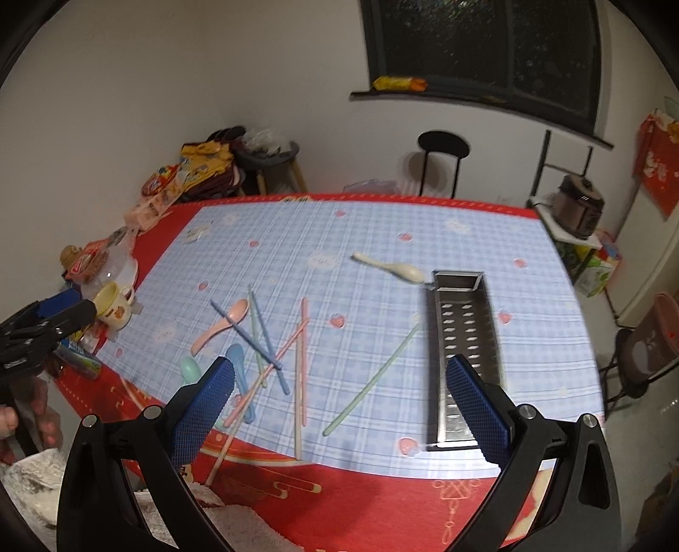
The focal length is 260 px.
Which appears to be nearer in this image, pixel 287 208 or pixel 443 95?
pixel 287 208

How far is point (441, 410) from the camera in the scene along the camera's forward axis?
0.277m

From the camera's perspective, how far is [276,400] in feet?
1.152

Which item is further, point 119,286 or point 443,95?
point 443,95

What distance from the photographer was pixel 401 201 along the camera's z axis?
2.133 feet

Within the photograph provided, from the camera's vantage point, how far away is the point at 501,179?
3.845ft

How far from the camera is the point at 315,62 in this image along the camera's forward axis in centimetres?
93.4

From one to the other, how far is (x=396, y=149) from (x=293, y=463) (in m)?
1.373

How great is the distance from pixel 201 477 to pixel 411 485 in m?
0.298

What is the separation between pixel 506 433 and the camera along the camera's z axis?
0.059 meters

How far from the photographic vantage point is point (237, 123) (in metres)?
1.221

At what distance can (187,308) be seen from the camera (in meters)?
0.493

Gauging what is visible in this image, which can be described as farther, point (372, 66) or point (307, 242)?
point (372, 66)

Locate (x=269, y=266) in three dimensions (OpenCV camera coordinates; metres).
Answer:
(-0.146, -0.034, 0.544)

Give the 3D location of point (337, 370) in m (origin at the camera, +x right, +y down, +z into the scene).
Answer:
(-0.001, 0.132, 0.374)

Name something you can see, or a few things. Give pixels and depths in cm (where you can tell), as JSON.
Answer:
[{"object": "green chopstick", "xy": [372, 381], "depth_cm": 35.5}, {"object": "table", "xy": [487, 221], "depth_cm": 56.3}, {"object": "pink spoon", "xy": [220, 325], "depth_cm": 43.6}, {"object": "cream spoon", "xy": [392, 265], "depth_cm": 48.4}, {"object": "yellow cup", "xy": [110, 303]}, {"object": "metal tray", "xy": [462, 340], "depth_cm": 37.5}]

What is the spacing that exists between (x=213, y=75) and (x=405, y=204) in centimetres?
134.7

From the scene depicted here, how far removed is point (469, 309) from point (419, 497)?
0.313 meters
